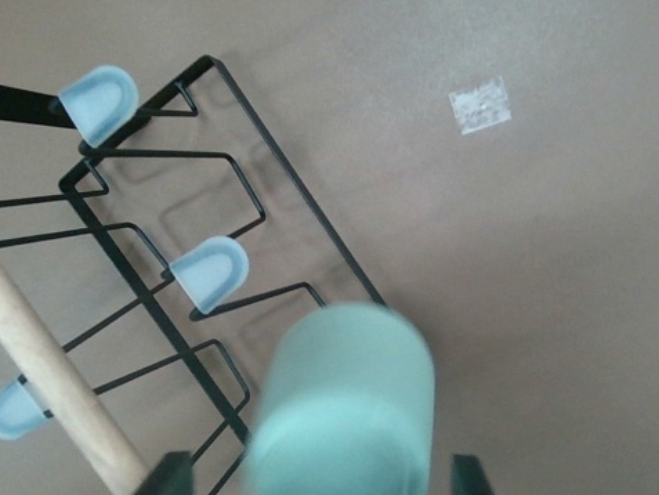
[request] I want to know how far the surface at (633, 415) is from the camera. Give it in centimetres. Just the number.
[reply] 29.7
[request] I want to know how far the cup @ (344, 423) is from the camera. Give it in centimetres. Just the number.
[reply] 16.4
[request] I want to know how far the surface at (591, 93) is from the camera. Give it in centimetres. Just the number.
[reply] 28.2
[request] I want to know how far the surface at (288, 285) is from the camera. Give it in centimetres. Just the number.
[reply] 33.4
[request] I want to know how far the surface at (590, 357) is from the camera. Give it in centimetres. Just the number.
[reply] 29.9
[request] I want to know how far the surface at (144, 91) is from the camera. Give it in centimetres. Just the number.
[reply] 33.9
